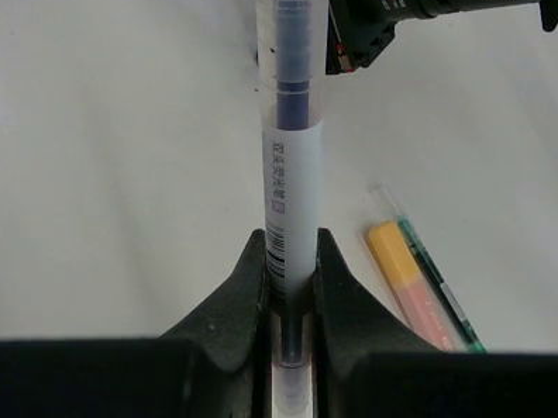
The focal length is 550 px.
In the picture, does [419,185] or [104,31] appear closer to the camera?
[104,31]

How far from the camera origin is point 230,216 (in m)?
0.34

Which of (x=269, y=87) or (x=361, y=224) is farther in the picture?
(x=361, y=224)

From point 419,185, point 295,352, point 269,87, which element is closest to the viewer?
point 269,87

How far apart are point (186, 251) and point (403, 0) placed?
18.5 centimetres

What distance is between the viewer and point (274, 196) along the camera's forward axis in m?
0.10

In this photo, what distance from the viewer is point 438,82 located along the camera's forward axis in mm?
511

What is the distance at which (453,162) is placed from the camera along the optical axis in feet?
1.55

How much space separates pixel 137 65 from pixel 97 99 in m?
0.04

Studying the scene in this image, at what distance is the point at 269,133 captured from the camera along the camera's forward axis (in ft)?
0.31

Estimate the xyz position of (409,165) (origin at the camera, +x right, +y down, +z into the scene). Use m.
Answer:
(0.105, -0.036, 0.443)

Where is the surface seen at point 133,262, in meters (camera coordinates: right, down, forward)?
(-0.078, 0.028, 0.301)

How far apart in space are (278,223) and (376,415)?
0.06m

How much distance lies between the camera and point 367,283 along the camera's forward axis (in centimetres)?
37.5

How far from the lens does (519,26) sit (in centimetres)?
64.6

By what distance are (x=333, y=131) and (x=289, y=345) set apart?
308mm

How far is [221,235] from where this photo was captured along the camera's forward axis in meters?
0.33

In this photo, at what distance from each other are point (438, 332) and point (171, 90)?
23.7 centimetres

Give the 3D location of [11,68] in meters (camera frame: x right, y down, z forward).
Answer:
(-0.150, -0.079, 0.309)

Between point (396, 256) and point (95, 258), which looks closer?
point (95, 258)

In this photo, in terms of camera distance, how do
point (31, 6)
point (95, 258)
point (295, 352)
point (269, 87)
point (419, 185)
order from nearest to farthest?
point (269, 87) < point (295, 352) < point (95, 258) < point (31, 6) < point (419, 185)

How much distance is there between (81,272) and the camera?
286 mm

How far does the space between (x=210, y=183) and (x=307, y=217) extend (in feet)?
0.80
